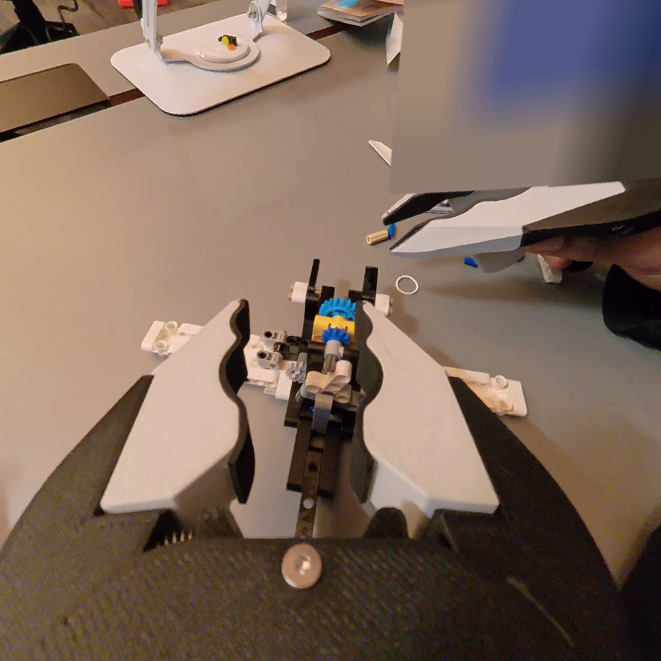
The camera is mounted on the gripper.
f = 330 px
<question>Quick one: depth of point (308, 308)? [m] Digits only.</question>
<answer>0.195</answer>
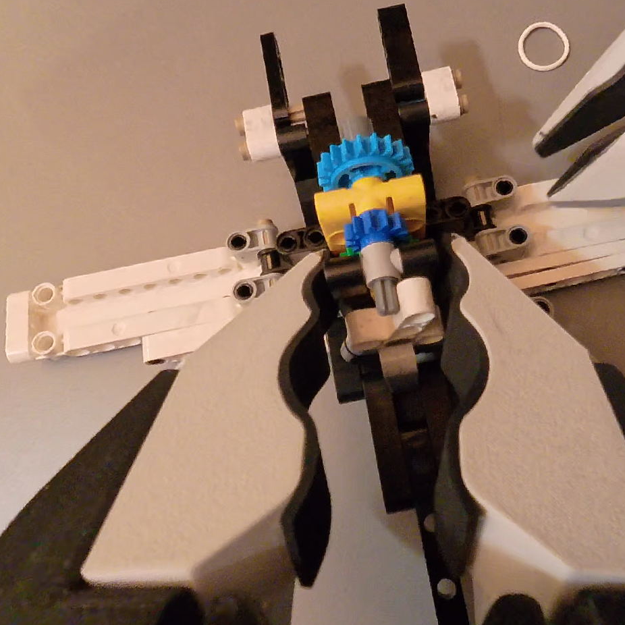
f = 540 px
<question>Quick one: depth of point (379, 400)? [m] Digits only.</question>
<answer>0.134</answer>
